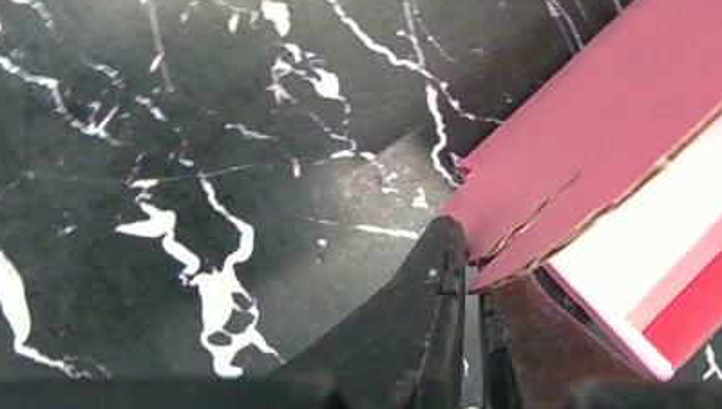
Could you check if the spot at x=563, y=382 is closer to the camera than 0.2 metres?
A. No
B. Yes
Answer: B
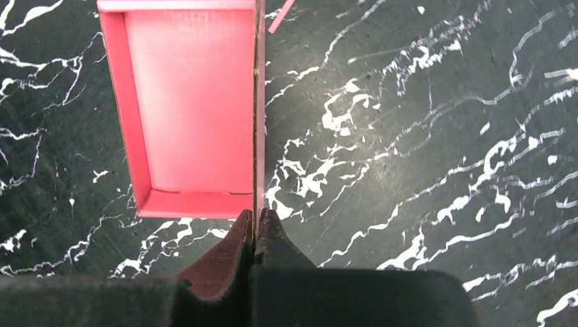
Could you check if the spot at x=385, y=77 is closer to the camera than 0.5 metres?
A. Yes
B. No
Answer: A
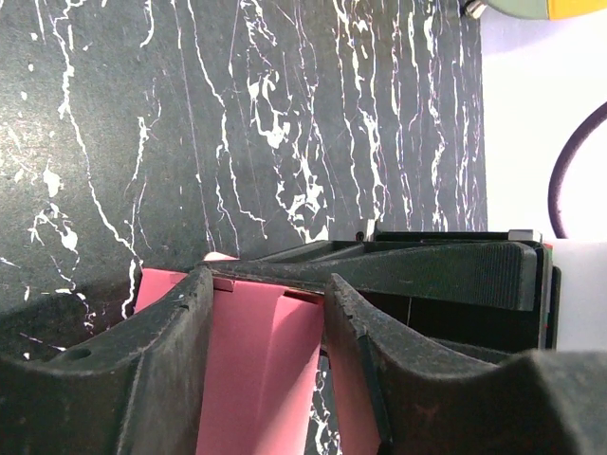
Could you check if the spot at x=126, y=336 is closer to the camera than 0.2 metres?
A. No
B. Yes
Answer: B
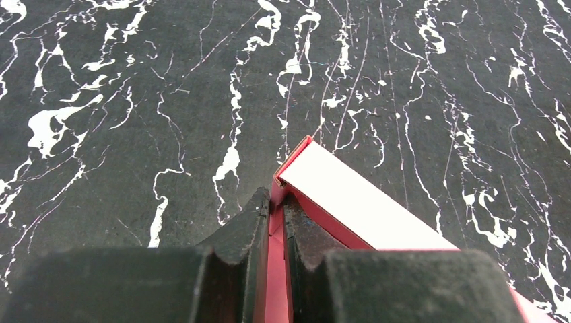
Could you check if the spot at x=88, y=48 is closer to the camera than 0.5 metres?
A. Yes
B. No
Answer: A
